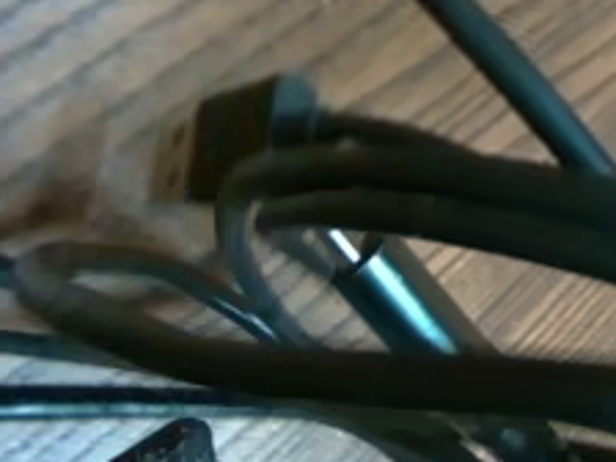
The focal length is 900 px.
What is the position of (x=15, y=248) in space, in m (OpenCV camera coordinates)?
(-0.042, 0.002, 0.148)

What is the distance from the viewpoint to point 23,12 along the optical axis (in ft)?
0.47

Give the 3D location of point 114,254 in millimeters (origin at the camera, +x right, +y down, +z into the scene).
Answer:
(-30, 3, 156)

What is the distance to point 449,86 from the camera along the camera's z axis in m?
0.20

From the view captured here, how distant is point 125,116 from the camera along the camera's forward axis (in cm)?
15.4

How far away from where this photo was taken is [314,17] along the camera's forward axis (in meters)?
0.17

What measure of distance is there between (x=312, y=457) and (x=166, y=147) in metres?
0.07

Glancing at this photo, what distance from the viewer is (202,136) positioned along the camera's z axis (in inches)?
6.39

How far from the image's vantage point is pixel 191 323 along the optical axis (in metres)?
0.17

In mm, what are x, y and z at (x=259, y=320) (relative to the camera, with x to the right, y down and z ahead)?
(-8, 16, 171)

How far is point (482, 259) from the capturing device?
212mm

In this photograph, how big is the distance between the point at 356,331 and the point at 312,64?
0.06 meters

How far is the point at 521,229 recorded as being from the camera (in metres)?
0.07

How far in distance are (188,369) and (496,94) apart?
13.8cm

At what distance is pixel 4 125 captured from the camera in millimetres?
144

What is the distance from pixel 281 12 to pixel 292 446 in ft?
0.28

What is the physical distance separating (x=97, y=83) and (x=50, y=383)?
4.7 centimetres
